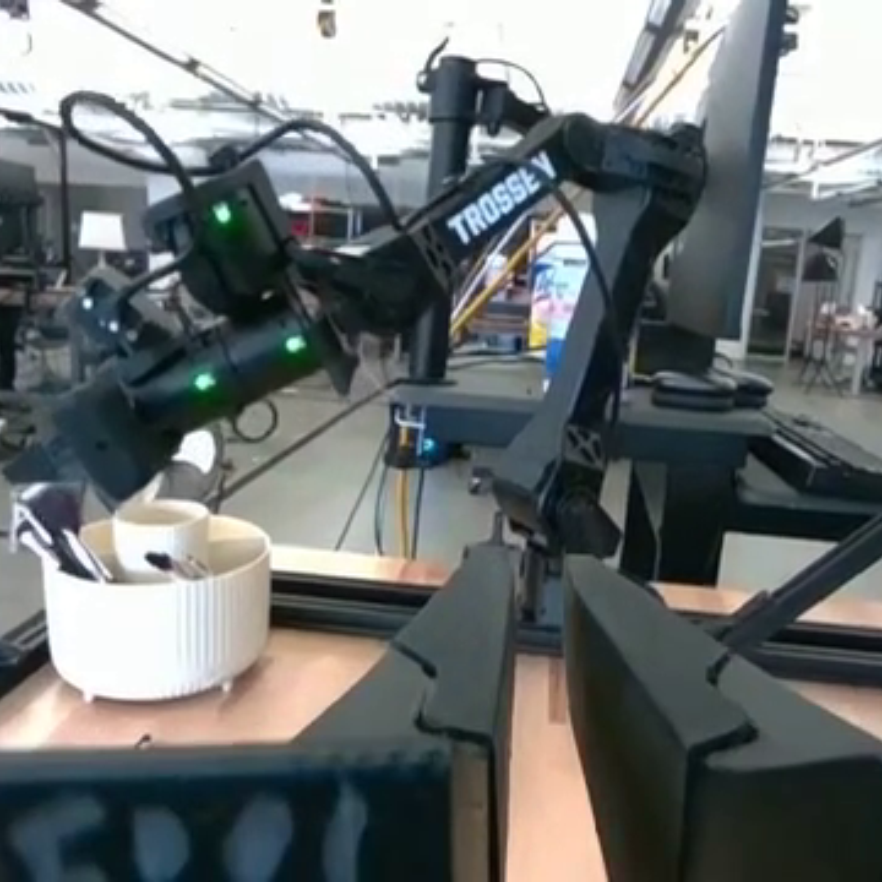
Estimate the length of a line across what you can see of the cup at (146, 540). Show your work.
Actual size ≈ 6.0 cm
Opposite edges: (113, 540), (209, 540)
Size in the image = 209 − 113 = 96 px
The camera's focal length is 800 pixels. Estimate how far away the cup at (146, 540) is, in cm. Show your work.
Depth = focal length × actual size / size in the image = 800 × 6.0 / 96 = 50.0 cm
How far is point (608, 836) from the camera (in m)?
0.083
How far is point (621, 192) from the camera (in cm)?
59.7
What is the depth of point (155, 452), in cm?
45.3
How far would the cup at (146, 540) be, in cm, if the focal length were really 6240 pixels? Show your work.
Depth = focal length × actual size / size in the image = 6240 × 6.0 / 96 = 390.0 cm
